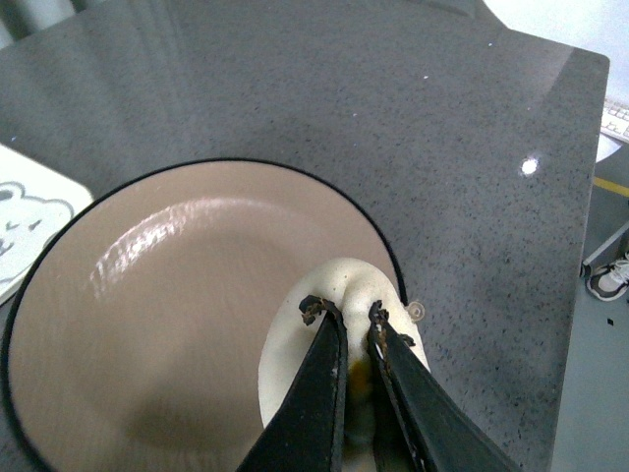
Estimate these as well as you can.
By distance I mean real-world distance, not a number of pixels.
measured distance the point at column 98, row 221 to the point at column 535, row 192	348 mm
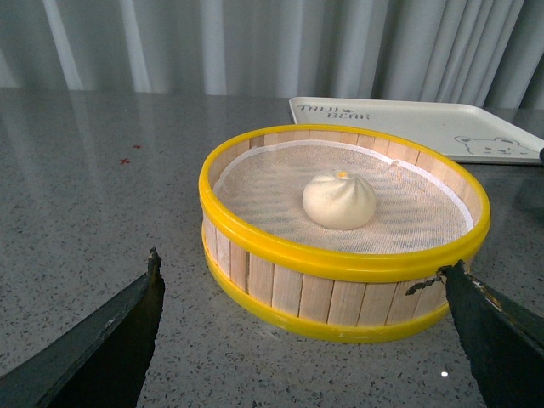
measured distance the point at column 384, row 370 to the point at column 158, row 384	126 mm
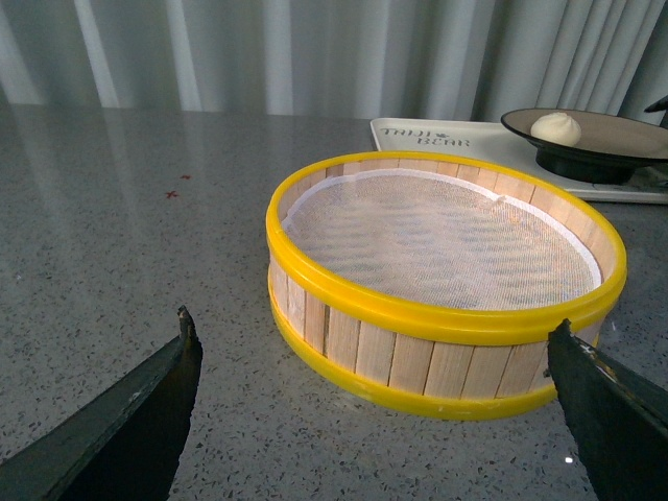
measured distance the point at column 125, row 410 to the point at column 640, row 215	514 mm
